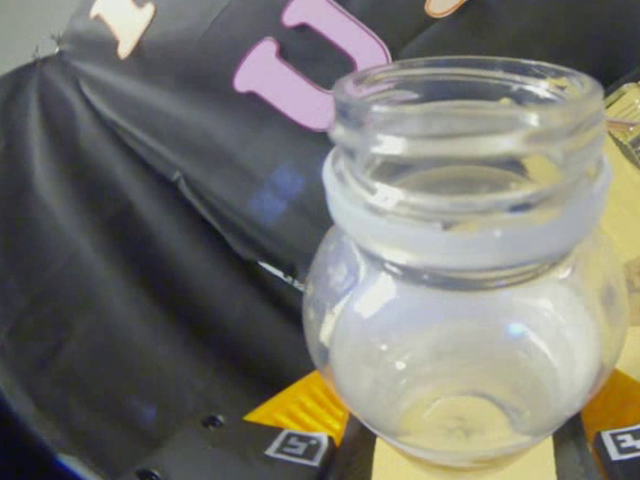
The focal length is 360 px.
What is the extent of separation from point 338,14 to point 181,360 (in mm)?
893

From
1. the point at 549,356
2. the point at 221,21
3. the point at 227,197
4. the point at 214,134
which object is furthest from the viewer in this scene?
the point at 227,197

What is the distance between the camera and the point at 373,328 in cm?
8.1

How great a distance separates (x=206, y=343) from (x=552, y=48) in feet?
3.360

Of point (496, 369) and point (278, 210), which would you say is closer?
point (496, 369)

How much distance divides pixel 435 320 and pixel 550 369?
3.0cm

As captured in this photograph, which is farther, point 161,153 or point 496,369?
point 161,153

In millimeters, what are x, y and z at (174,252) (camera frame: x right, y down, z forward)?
(-363, 41, 838)

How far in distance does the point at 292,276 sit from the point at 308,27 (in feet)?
2.169

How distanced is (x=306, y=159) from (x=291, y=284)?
1.180ft

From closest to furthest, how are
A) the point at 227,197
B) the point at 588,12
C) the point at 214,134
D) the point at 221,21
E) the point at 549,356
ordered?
the point at 549,356 → the point at 588,12 → the point at 221,21 → the point at 214,134 → the point at 227,197

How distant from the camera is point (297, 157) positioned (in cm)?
78.4

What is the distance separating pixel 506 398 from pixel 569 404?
0.018 m

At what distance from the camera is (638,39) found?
395 mm

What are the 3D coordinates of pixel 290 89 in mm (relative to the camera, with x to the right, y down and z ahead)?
(-84, -344, 696)

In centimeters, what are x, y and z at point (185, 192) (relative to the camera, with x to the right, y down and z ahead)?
(-35.3, -12.2, 88.0)

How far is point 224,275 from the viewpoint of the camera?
858 mm

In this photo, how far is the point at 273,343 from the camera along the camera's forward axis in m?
0.856

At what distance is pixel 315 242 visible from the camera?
896 millimetres

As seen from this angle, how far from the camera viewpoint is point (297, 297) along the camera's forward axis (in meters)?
0.927

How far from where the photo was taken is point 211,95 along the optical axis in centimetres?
75.1

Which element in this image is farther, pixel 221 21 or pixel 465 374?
pixel 221 21

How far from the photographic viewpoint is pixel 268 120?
751mm
